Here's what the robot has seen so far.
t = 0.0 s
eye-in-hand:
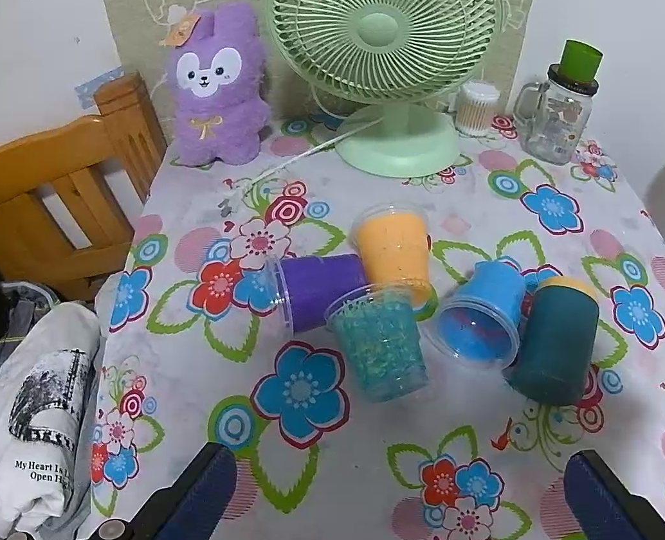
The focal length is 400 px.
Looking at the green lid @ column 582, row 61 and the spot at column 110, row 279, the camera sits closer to the green lid @ column 582, row 61.
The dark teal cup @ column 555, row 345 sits 0.280 meters from the camera.
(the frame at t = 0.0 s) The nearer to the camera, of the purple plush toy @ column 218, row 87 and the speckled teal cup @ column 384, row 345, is the speckled teal cup.
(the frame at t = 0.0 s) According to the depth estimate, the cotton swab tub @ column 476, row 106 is 0.510 meters from the camera.
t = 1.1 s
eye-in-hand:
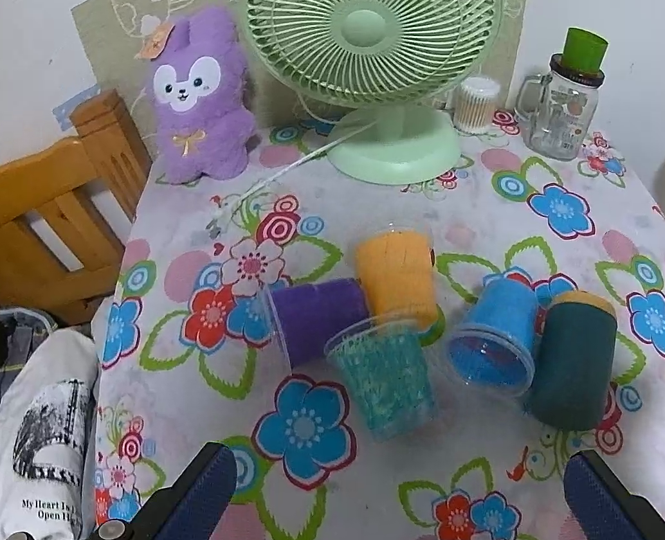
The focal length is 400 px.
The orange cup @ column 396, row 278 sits 0.313 meters from the camera.
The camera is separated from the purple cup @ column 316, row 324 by 0.292 meters.
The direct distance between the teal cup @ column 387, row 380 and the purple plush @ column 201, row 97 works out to 0.382 meters.
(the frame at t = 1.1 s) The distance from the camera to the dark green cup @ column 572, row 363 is 0.254 meters.
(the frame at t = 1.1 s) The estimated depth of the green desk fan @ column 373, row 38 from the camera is 0.276 meters.
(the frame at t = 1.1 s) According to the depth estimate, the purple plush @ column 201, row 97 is 0.424 meters from the camera.
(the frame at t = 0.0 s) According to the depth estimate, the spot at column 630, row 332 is 0.332 meters from the camera.
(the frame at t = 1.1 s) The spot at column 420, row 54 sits 0.286 meters from the camera.
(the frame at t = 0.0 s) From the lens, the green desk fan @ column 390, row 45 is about 0.314 meters away.
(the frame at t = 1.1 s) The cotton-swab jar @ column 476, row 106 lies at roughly 0.479 meters from the camera.
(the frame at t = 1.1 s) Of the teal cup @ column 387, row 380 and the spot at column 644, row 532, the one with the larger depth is the teal cup @ column 387, row 380.
